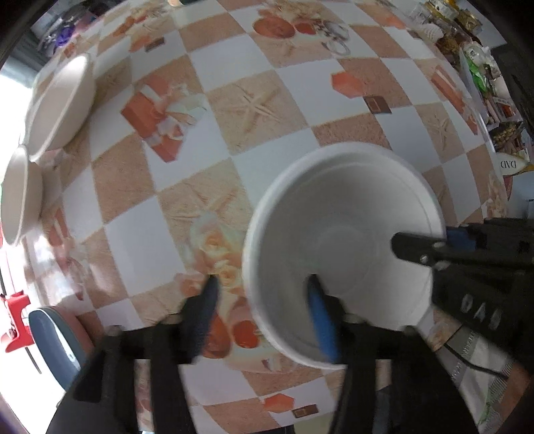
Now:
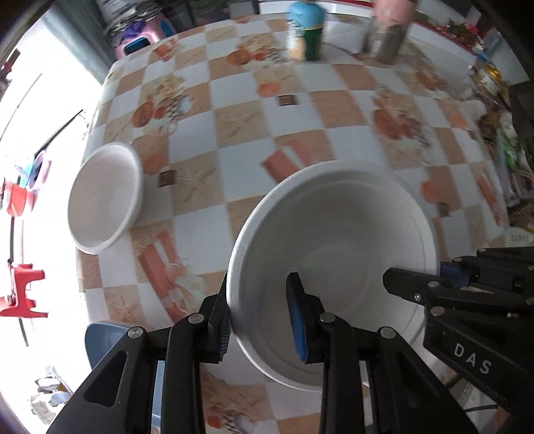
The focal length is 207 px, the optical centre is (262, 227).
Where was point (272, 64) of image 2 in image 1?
[151, 20]
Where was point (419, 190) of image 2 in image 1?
[329, 82]
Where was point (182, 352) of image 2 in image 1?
on the gripper
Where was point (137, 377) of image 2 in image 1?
on the gripper
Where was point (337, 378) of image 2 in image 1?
on the gripper
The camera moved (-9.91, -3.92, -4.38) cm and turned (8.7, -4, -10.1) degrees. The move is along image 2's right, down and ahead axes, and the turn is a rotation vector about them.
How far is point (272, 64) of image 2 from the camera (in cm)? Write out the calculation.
In image 1: (151, 20)
Lens distortion: too large to triangulate
Depth ≈ 21.9 cm
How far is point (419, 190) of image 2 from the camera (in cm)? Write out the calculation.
In image 1: (329, 82)
Lens distortion: too large to triangulate
Depth ≈ 18.4 cm
